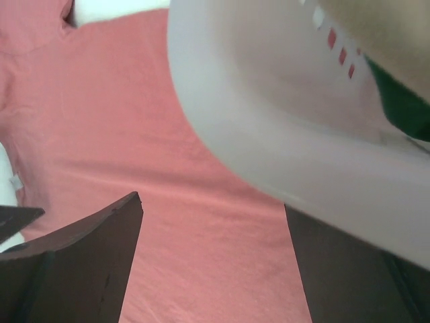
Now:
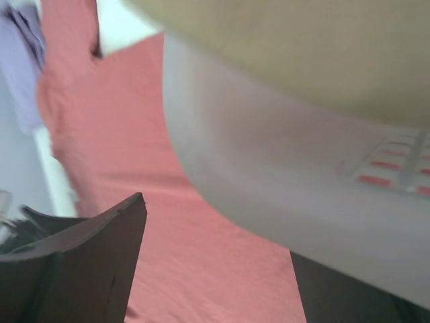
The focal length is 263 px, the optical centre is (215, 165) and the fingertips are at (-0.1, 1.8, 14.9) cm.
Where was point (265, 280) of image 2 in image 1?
[246, 286]
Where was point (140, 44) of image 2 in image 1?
[130, 18]
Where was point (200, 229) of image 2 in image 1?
[177, 230]
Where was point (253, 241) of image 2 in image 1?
[237, 247]
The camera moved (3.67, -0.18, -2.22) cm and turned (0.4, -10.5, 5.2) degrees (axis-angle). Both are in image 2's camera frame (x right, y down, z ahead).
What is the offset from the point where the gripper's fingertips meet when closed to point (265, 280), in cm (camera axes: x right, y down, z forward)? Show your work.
Match in image 1: (246, 286)
Lens distortion: small
Corrected for the turn = (246, 286) rotated by (-0.4, 10.5, -5.2) degrees = (308, 288)
Shift in x = 308 − 265 = 43 px
Pixels from centre = 308 − 215 = 93 px
Depth = (focal length × move right − pixels from centre × move ahead) / shift = (263 × 3.67 − 93 × (-2.22)) / 43 = (965.21 − (-206.46)) / 43 = 1171.67 / 43 = 27.2 cm
Right of the camera = (x − centre x) × depth / focal length = (265 − 215) × 27.2 / 263 = 5.2 cm
Down from the camera = (y − centre y) × depth / focal length = (280 − 165) × 27.2 / 263 = 11.9 cm
Offset = (right, down, depth) − fingertips = (5.2, 11.9, 27.2) − (-0.1, 1.8, 14.9) = (5.3, 10.1, 12.3) cm
Between the fingers? no
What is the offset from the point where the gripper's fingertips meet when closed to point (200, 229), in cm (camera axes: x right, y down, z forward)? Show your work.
Match in image 1: (177, 230)
Lens distortion: small
Corrected for the turn = (177, 230) rotated by (-0.4, 10.5, -5.2) degrees = (231, 232)
Shift in x = 231 − 200 = 31 px
Pixels from centre = 231 − 215 = 16 px
Depth = (focal length × move right − pixels from centre × move ahead) / shift = (263 × 3.67 − 16 × (-2.22)) / 31 = (965.21 − (-35.52)) / 31 = 1000.73 / 31 = 32.3 cm
Right of the camera = (x − centre x) × depth / focal length = (200 − 215) × 32.3 / 263 = -1.8 cm
Down from the camera = (y − centre y) × depth / focal length = (229 − 165) × 32.3 / 263 = 7.9 cm
Offset = (right, down, depth) − fingertips = (-1.8, 7.9, 32.3) − (-0.1, 1.8, 14.9) = (-1.7, 6.1, 17.4) cm
Between the fingers? no
